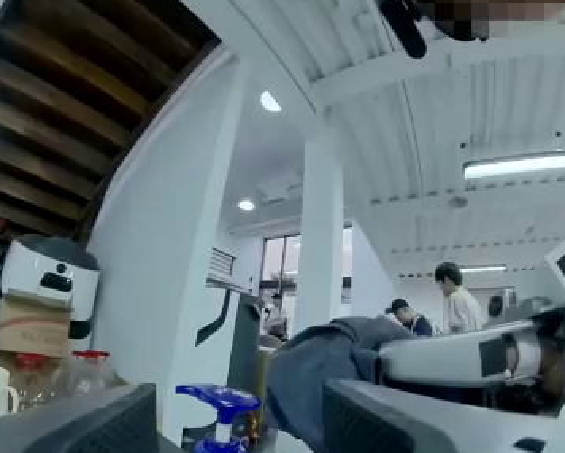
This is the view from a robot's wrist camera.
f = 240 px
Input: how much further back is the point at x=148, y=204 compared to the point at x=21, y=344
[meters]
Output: 0.76
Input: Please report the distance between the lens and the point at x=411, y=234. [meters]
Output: 3.86
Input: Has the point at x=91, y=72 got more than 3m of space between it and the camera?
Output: nope
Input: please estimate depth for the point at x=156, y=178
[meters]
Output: 1.36
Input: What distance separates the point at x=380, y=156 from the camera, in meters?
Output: 2.49
